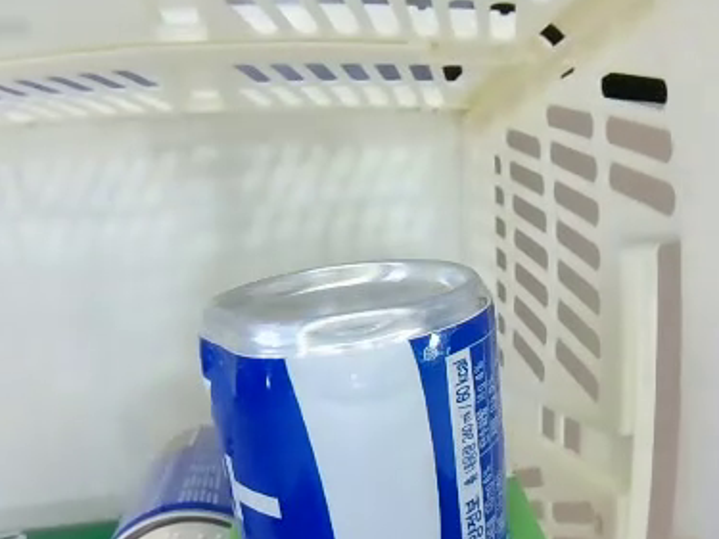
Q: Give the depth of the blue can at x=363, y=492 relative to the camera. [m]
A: about 0.099 meters
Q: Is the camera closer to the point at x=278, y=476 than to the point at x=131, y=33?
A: yes
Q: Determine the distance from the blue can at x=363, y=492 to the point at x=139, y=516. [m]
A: about 0.101 meters
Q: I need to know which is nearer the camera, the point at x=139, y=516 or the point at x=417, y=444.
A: the point at x=417, y=444
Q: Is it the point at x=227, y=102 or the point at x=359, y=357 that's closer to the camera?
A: the point at x=359, y=357
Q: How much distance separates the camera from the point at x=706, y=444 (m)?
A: about 0.118 meters
